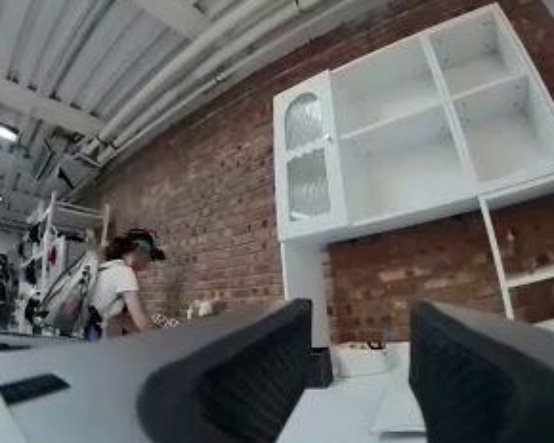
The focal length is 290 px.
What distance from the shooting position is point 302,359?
0.119 m

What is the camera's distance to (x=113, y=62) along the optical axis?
222.8cm

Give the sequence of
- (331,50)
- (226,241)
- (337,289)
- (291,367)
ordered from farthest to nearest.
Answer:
1. (226,241)
2. (331,50)
3. (337,289)
4. (291,367)

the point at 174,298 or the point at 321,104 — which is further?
the point at 174,298

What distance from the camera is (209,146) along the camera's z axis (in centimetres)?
207.9

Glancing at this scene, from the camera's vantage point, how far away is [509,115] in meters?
0.768

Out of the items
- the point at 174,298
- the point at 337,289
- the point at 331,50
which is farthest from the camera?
the point at 174,298

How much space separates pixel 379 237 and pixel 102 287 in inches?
55.49

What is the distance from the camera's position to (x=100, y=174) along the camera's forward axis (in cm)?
371.5

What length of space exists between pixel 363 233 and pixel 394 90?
0.626m

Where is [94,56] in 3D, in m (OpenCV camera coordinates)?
(-1.655, -1.309, 2.149)

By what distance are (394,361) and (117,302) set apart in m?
1.392

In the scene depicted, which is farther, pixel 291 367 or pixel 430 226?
pixel 430 226

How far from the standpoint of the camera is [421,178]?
981 mm

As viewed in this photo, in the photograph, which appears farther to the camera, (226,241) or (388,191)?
(226,241)

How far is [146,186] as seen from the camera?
2680 millimetres

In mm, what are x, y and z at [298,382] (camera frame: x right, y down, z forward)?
(7, 67, 117)

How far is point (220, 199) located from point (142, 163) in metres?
1.473

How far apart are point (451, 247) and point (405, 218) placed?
26.6 centimetres

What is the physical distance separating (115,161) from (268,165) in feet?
8.628

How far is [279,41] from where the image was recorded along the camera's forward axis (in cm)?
155.5

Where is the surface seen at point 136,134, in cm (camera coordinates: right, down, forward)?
(-133.4, -75.1, 259.6)

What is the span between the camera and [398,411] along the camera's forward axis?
609 mm
